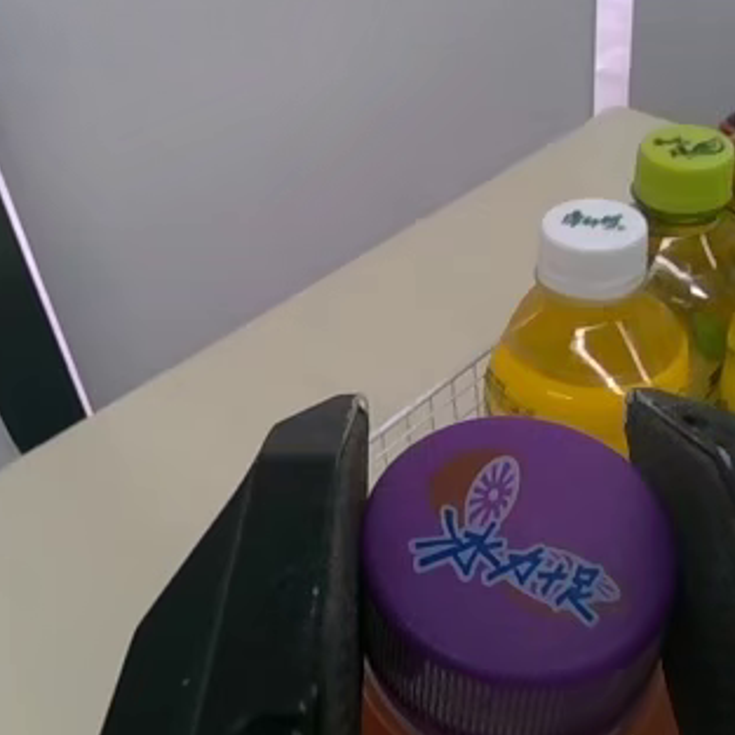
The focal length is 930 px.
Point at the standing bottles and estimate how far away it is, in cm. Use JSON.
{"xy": [726, 271], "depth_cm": 30.4}
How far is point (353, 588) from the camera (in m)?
0.077
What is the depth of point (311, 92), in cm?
84.9
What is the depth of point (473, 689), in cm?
7.3
